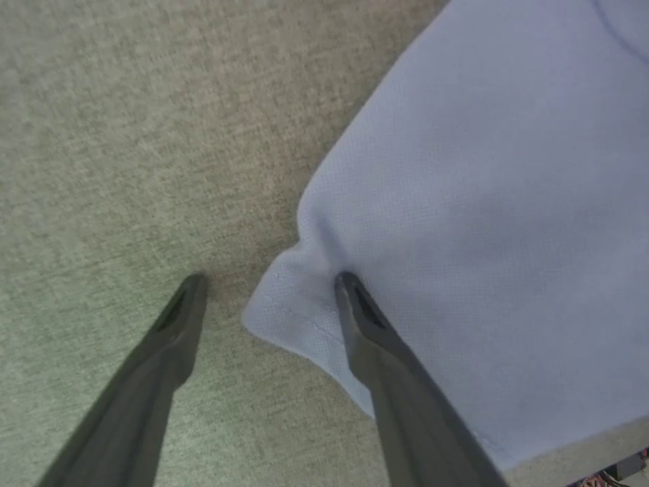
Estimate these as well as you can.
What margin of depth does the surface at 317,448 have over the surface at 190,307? Depth difference is 4.1 cm.
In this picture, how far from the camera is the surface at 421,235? About 11.5 cm from the camera.
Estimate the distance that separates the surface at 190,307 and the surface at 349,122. My estimate is 6.9 cm.
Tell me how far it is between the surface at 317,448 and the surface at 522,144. It comes to 12.8 cm.
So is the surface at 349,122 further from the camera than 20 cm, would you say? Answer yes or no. no
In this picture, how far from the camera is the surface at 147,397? Somewhere near 6.3 cm.
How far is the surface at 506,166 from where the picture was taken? It's 11.5 cm away.
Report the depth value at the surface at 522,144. 11.5 cm from the camera.
